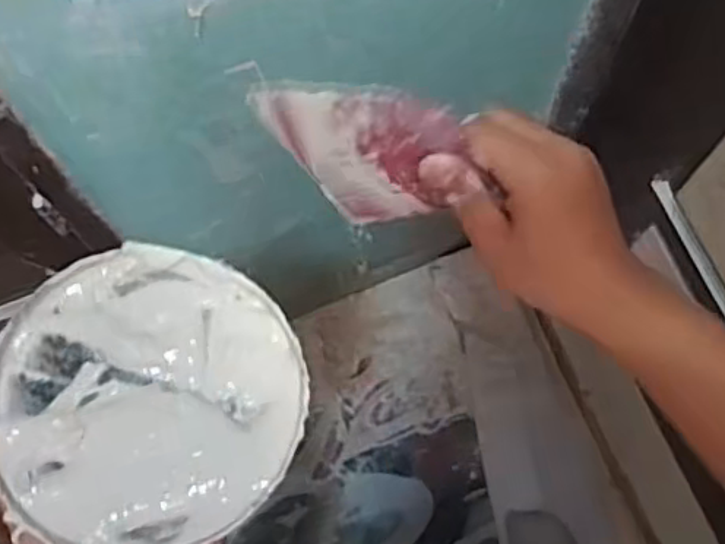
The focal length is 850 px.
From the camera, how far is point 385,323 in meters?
1.52

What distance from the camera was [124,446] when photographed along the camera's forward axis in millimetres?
415

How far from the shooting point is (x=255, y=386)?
1.429 ft

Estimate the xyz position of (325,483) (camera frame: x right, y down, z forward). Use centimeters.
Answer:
(-6.4, 36.3, 146.4)

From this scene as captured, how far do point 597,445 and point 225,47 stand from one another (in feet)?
3.22

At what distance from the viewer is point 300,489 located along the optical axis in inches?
57.17

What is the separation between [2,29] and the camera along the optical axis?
619mm

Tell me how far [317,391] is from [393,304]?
0.665ft

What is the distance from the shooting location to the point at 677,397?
452 mm

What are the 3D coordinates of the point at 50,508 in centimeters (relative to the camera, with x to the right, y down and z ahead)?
(-14.6, 11.0, 40.0)

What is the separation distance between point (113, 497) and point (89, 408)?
4.5cm

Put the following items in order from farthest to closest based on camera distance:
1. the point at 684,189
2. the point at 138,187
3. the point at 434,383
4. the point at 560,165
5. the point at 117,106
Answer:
the point at 434,383 → the point at 684,189 → the point at 138,187 → the point at 117,106 → the point at 560,165

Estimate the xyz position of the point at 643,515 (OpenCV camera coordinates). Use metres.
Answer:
(0.461, 0.398, 1.386)

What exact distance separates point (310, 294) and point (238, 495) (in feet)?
3.57

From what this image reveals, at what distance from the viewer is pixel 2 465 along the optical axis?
40.4cm

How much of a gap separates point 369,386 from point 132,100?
2.781 ft

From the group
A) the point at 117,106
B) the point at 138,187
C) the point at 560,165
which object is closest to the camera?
the point at 560,165

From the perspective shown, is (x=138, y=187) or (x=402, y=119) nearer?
(x=402, y=119)

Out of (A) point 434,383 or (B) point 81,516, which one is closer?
(B) point 81,516

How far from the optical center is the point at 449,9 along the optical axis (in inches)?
32.05

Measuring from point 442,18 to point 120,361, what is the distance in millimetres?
528

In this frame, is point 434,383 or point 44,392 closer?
point 44,392

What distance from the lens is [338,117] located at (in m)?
0.44
